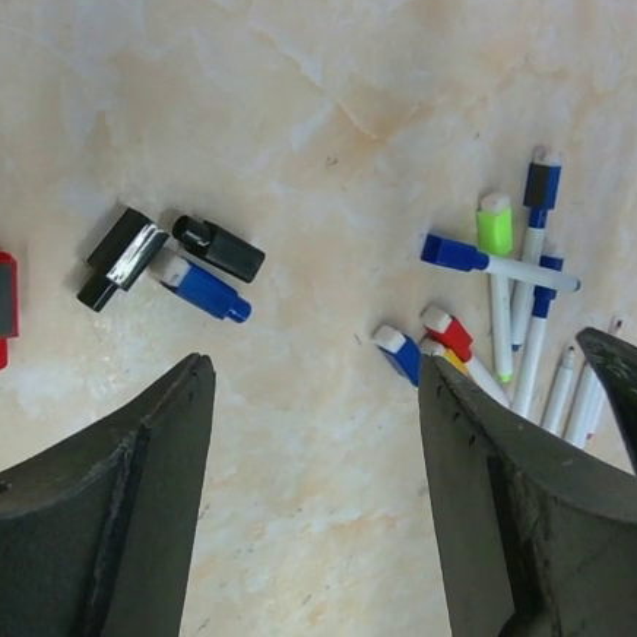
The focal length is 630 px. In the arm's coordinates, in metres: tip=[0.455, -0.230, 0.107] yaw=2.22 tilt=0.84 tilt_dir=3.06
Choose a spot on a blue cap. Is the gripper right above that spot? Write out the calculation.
Blue cap: at (202, 290)
Going straight down, the gripper lands at: (173, 292)
Gap right in the image ~ 0.009 m
Gap up in the image ~ -0.001 m
Image right, in the arm's axes = (cos(yaw), sin(yaw)) = (cos(2.22), sin(2.22)) = (-0.605, 0.797)
Image up, in the arm's axes = (-sin(yaw), cos(yaw)) = (-0.797, -0.605)
Move = gap right * image right + gap up * image up = 0.009 * (-0.605, 0.797) + (-0.001) * (-0.797, -0.605) = (-0.005, 0.008) m
New position = tip + move = (0.455, -0.230) + (-0.005, 0.008) = (0.450, -0.222) m
Distance to move = sqrt((-0.005)**2 + 0.008**2) = 0.009 m
Lined up (within 0.02 m)? 0.009 < 0.02, so yes
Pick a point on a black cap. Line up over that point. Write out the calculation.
Black cap: at (202, 235)
Going straight down, the gripper lands at: (173, 292)
Gap right in the image ~ 0.011 m
Gap up in the image ~ 0.018 m
Image right, in the arm's axes = (cos(yaw), sin(yaw)) = (cos(2.22), sin(2.22)) = (-0.605, 0.797)
Image up, in the arm's axes = (-sin(yaw), cos(yaw)) = (-0.797, -0.605)
Move = gap right * image right + gap up * image up = 0.011 * (-0.605, 0.797) + 0.018 * (-0.797, -0.605) = (-0.021, -0.002) m
New position = tip + move = (0.455, -0.230) + (-0.021, -0.002) = (0.434, -0.232) m
Distance to move = sqrt((-0.021)**2 + (-0.002)**2) = 0.021 m
Lined up before the move (within 0.02 m)? 0.021 >= 0.02, so no
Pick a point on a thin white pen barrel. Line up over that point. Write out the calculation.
Thin white pen barrel: at (533, 235)
Going straight down, the gripper lands at: (173, 292)
Gap right in the image ~ 0.206 m
Gap up in the image ~ -0.006 m, after correcting for the viewing angle (in raw pixels, the point is above the landing spot)
Image right, in the arm's axes = (cos(yaw), sin(yaw)) = (cos(2.22), sin(2.22)) = (-0.605, 0.797)
Image up, in the arm's axes = (-sin(yaw), cos(yaw)) = (-0.797, -0.605)
Move = gap right * image right + gap up * image up = 0.206 * (-0.605, 0.797) + (-0.006) * (-0.797, -0.605) = (-0.120, 0.168) m
New position = tip + move = (0.455, -0.230) + (-0.120, 0.168) = (0.335, -0.062) m
Distance to move = sqrt((-0.120)**2 + 0.168**2) = 0.206 m
Lined up before the move (within 0.02 m)? 0.206 >= 0.02, so no
